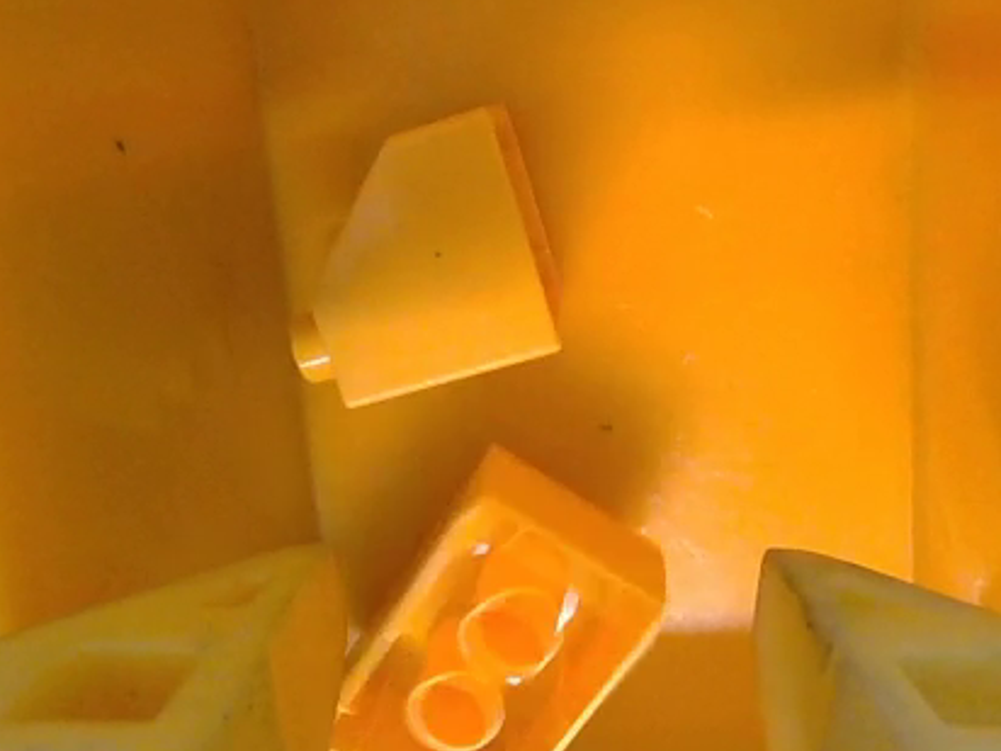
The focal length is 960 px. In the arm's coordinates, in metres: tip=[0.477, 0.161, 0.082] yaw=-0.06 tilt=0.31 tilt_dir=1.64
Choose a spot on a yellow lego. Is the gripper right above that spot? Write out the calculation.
Yellow lego: pixel (530, 606)
Where the gripper would land: (566, 403)
Gap right in the image ≈ -0.004 m
Gap up in the image ≈ -0.026 m
Image right, in the arm's axes = (cos(yaw), sin(yaw)) = (cos(-0.06), sin(-0.06)) = (0.998, -0.060)
Image up, in the arm's axes = (-sin(yaw), cos(yaw)) = (0.060, 0.998)
Move = gap right × image right + gap up × image up = -0.004 × (0.998, -0.060) + (-0.026) × (0.060, 0.998) = (-0.006, -0.026) m
Goal = tip + move = (0.477, 0.161) + (-0.006, -0.026) = (0.471, 0.135) m
Distance to move = √((-0.006)² + (-0.026)²) = 0.027 m
Lined up (within 0.02 m)? 0.027 ≥ 0.02, so no
